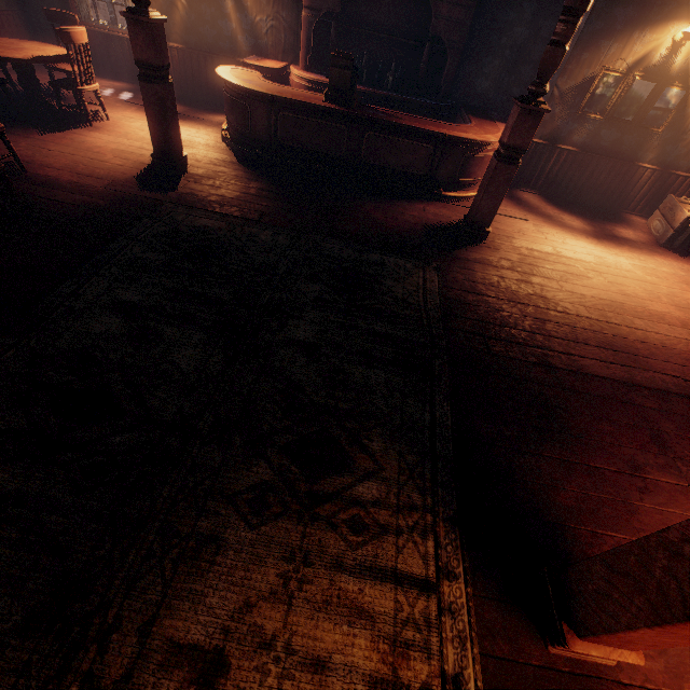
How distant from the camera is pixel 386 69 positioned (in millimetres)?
6652

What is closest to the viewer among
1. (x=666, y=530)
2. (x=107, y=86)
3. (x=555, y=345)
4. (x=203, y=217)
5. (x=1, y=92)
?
(x=666, y=530)

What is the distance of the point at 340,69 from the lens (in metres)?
4.98

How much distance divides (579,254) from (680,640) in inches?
200

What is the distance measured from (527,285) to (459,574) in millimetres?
3554

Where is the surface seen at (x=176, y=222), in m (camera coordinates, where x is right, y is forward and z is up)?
(-1.95, 3.98, 1.41)

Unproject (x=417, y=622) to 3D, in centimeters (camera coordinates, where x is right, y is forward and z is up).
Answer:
(37, 174, -140)

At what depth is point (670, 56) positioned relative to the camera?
538 centimetres

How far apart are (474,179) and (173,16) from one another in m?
6.84

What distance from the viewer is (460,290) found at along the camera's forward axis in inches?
157

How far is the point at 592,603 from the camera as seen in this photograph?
1.61 meters

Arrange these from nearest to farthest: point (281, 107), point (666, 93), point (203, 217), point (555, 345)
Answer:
1. point (555, 345)
2. point (203, 217)
3. point (281, 107)
4. point (666, 93)

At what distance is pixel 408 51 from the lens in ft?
22.0

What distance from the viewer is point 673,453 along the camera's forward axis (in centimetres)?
282

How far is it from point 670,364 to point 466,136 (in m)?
3.99

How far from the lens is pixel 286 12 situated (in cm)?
660

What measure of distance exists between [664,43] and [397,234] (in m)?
5.25

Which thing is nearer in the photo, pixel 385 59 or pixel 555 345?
pixel 555 345

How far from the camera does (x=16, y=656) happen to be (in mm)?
1445

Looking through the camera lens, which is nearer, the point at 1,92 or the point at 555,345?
the point at 555,345

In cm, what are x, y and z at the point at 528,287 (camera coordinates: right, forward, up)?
(229, 430, 72)

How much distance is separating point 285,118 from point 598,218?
19.5 ft

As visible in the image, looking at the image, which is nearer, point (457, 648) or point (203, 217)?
point (457, 648)
